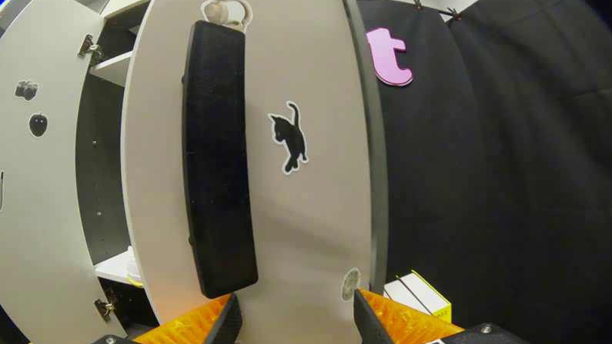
Prompt: Which is closer to the camera if you compare the spot at pixel (117,72) and the spot at pixel (404,214)?
Response: spot at pixel (117,72)

Prompt: Which is closer to the camera if you compare the spot at pixel (435,191) and the spot at pixel (427,339)?
Response: spot at pixel (427,339)

Prompt: Which is closer to the camera if you compare the spot at pixel (169,325) and the spot at pixel (389,34)?
Response: spot at pixel (169,325)

Prompt: So is the spot at pixel (487,203) further from the camera than 30cm, would you say?
Response: Yes

Prompt: Please estimate how far the spot at pixel (427,339) lies from the spot at pixel (435,191). Report lengths in cm. Roughly is fine. Just the number.
Response: 70

